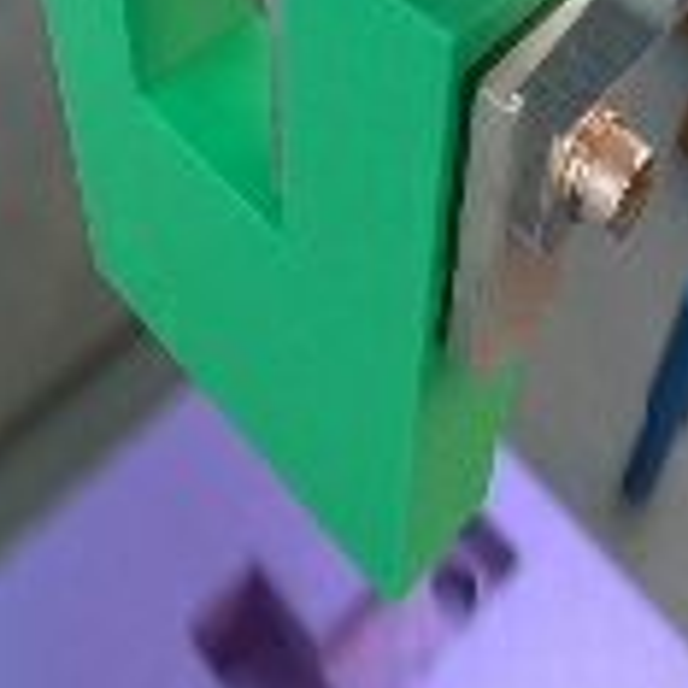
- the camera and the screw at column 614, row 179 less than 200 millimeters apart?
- yes
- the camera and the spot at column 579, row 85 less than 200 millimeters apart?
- yes
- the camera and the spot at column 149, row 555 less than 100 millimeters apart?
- no
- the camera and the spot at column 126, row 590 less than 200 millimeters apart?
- no
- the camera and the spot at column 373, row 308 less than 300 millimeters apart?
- yes
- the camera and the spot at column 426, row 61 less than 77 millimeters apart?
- no
